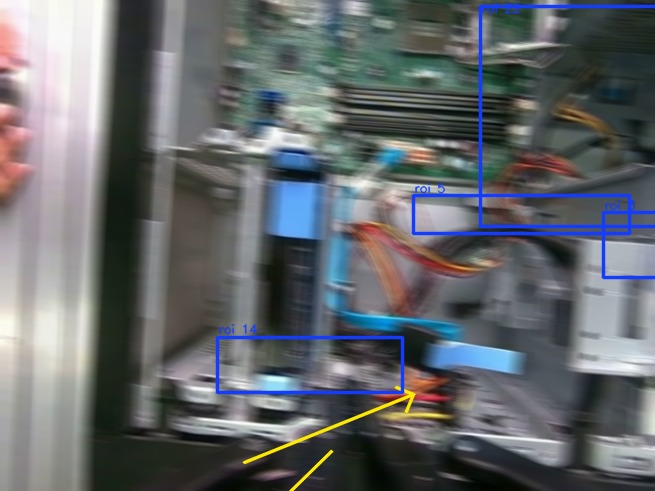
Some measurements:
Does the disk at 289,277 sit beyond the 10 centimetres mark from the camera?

yes

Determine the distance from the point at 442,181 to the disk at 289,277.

Estimated: 19.3 centimetres.

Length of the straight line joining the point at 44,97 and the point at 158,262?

The distance is about 28.3 centimetres.

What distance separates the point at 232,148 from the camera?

19.8 centimetres.

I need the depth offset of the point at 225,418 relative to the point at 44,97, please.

Close to -16.6 centimetres.

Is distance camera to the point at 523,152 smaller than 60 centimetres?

yes

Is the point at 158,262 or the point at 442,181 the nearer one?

The nearer one is the point at 158,262.

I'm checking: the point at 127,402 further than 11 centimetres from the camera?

yes

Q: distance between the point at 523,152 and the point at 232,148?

Just about 23.1 centimetres.

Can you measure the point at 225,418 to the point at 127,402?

Roughly 4.4 centimetres.

